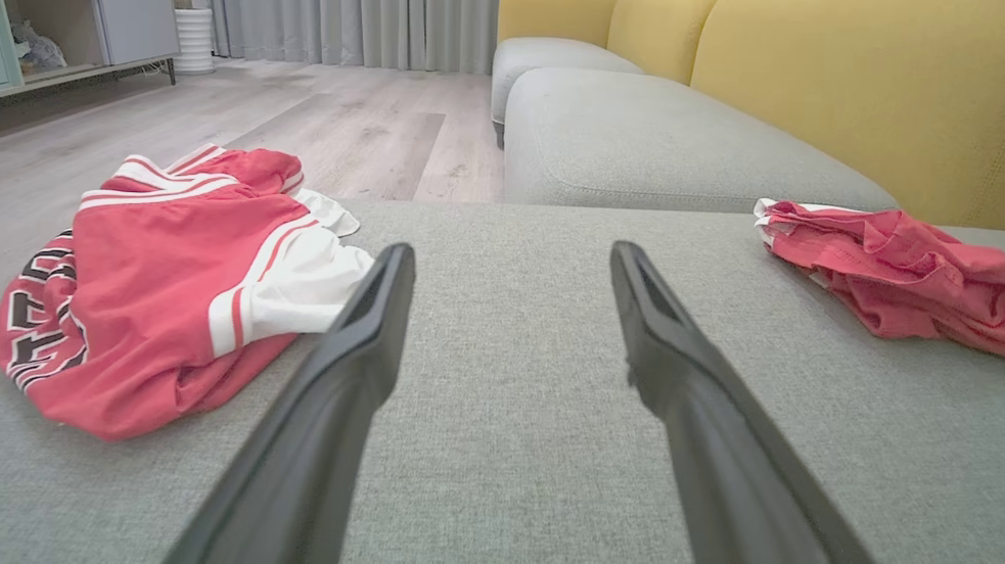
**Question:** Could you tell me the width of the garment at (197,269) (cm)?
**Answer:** Around 22.4 cm

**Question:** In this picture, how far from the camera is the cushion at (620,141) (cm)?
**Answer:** Around 79.5 cm

